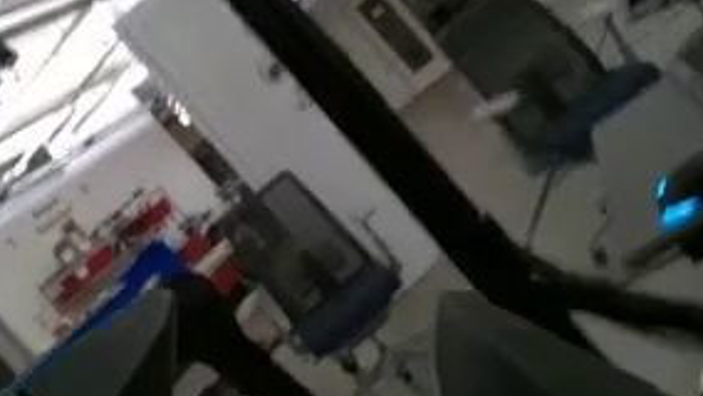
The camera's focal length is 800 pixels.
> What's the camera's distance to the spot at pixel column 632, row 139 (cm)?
approx. 132.4 centimetres
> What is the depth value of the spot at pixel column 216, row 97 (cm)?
approx. 403.4 centimetres
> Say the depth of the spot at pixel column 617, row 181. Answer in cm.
approx. 121.5 centimetres
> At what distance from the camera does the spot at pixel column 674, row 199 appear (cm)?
approx. 99.9 centimetres
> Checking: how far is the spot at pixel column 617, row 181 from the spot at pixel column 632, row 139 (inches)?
approx. 5.5 inches
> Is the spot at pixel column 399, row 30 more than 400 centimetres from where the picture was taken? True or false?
true
